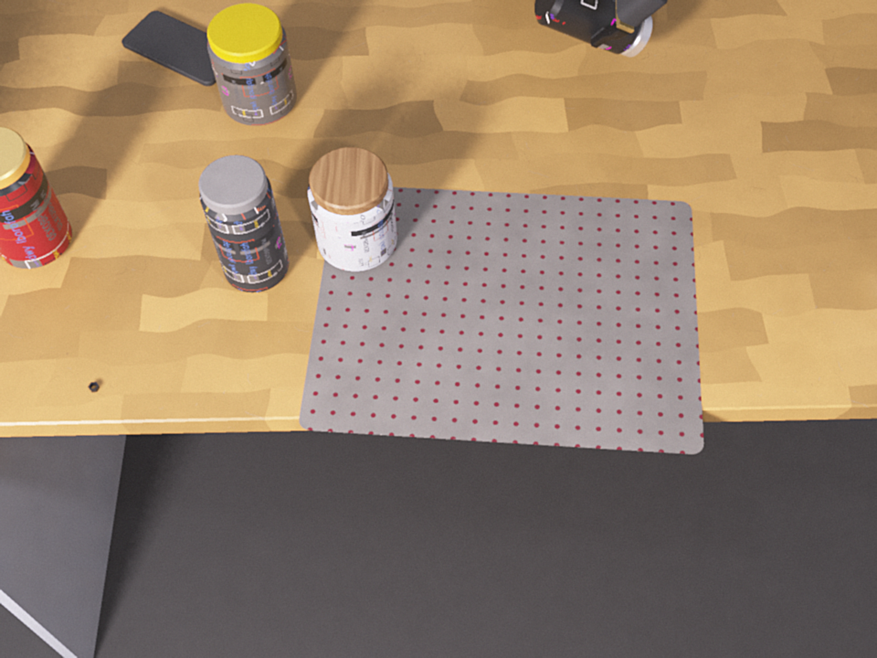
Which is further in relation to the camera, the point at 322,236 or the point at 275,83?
the point at 275,83

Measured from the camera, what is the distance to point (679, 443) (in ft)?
3.545

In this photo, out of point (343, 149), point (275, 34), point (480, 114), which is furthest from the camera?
point (480, 114)

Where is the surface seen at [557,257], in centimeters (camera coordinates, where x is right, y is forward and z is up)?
(12.9, 119.8, 7.8)

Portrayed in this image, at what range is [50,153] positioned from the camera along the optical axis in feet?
4.234

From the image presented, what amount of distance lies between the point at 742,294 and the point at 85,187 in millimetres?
741

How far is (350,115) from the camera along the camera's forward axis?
131.1cm

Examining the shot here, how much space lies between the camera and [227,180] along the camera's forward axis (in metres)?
1.069

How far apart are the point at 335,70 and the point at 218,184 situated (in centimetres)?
34.3

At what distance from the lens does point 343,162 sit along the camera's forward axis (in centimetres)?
112.9

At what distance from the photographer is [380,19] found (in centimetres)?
139.3

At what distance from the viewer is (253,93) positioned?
1.252 metres

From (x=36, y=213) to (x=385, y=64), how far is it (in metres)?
0.459

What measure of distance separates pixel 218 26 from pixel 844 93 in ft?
2.408

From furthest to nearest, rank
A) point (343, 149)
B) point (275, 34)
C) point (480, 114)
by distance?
point (480, 114)
point (275, 34)
point (343, 149)

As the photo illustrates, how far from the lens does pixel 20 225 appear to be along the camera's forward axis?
113.7cm

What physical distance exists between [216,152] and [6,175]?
266mm

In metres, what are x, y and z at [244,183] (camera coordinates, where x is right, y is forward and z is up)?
(-0.187, 1.067, 0.141)

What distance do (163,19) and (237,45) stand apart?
0.230 metres

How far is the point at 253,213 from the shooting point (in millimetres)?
1071

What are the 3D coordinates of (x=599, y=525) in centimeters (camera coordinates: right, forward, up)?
(29.2, 199.8, -35.6)

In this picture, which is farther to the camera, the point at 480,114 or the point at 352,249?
the point at 480,114
